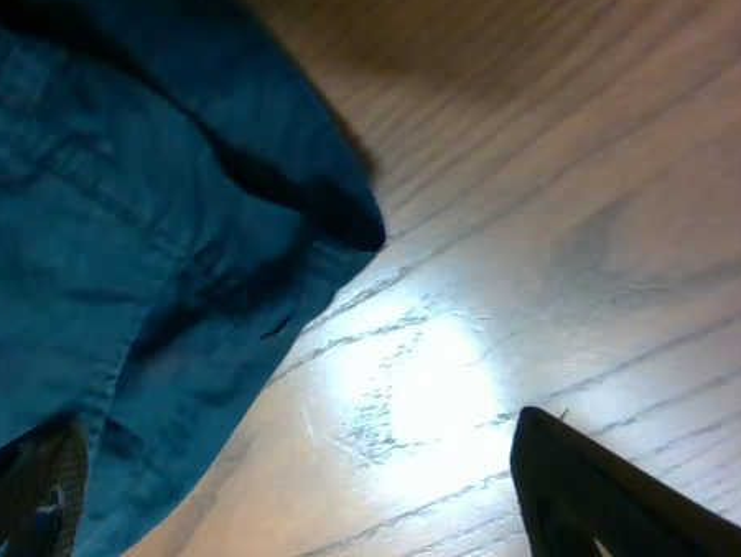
Input: what is distance of the navy garment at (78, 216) to the camera
Measure in centimetres. No need to be exact.
Output: 19 centimeters.
Input: How big is the sideways gap from the hand to the navy garment, and which way, in centimetres? No need to be exact.
Output: Left 8 centimeters.
